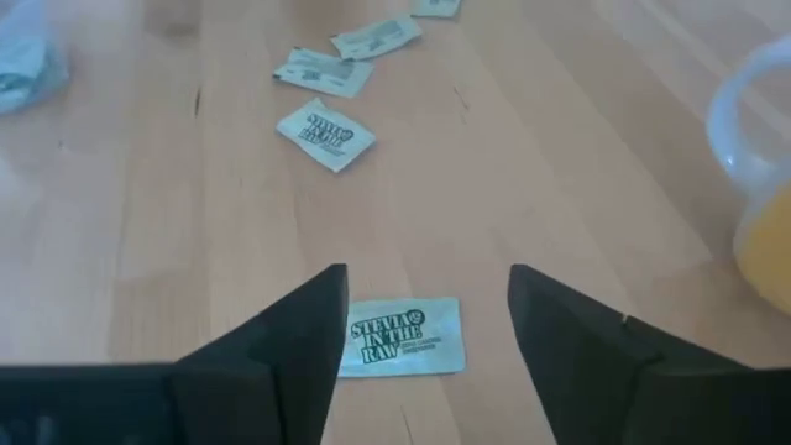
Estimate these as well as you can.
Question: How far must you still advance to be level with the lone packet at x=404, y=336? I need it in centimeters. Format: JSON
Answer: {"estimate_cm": 5.1}

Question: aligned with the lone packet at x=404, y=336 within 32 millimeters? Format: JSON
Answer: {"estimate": false}

